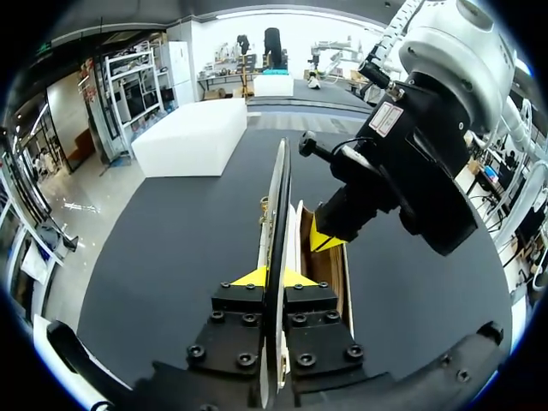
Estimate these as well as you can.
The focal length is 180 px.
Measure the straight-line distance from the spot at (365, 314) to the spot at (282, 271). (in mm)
That's roughly 267 mm.

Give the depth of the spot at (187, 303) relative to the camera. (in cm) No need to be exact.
26 cm, roughly.

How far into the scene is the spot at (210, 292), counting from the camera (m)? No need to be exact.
The camera is 0.28 m from the spot at (210, 292).

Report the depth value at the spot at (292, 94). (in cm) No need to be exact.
The camera is 131 cm from the spot at (292, 94).

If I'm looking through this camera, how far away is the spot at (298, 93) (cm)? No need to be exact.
It's 141 cm away.

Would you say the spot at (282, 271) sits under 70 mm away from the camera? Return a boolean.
False

